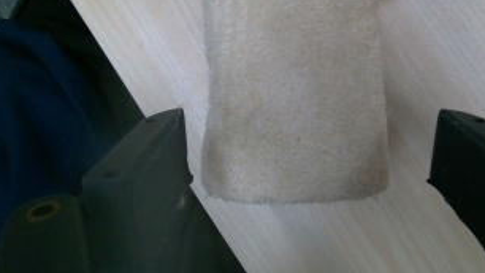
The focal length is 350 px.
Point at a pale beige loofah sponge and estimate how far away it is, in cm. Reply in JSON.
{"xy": [297, 76], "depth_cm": 9.8}
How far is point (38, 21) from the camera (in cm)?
29.9
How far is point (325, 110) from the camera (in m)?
0.099
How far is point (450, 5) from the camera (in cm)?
13.4
